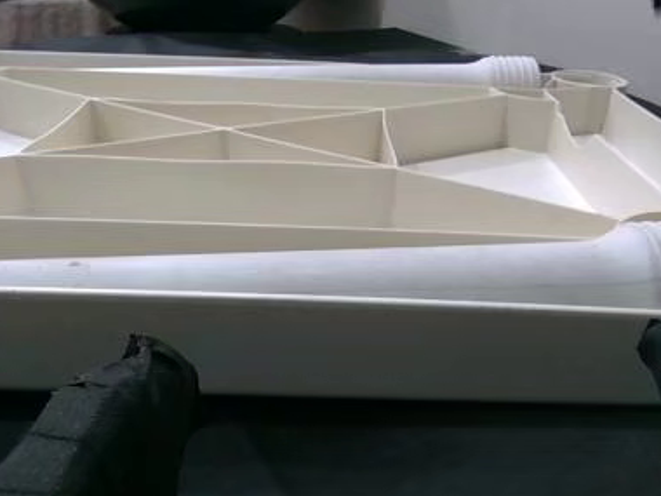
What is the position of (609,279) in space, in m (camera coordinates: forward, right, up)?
(0.201, 0.082, -0.009)

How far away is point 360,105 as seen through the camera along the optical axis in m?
0.42

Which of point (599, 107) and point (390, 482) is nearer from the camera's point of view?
point (390, 482)

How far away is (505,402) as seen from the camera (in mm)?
200

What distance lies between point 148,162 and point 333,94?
162 mm

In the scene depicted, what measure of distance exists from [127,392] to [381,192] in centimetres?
20.8

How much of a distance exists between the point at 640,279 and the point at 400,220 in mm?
104

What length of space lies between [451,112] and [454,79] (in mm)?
43

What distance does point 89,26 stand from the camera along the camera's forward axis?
105.7 centimetres

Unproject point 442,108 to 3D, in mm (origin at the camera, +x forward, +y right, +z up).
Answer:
(409, 66, 80)

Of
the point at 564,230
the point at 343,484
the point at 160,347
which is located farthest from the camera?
the point at 564,230

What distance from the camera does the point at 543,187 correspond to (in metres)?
0.38

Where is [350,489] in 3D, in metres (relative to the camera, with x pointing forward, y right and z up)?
(0.171, 0.005, -0.060)

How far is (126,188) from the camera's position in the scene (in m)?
0.28

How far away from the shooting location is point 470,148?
426mm

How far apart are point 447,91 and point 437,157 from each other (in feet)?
0.13

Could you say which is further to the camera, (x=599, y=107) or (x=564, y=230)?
(x=599, y=107)

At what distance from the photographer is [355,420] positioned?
7.62 inches

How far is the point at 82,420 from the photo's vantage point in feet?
0.24

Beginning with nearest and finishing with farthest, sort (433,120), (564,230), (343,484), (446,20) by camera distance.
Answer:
(343,484)
(564,230)
(433,120)
(446,20)

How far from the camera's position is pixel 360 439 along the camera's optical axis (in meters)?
0.19

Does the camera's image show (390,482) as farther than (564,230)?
No

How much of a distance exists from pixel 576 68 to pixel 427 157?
13.03 inches
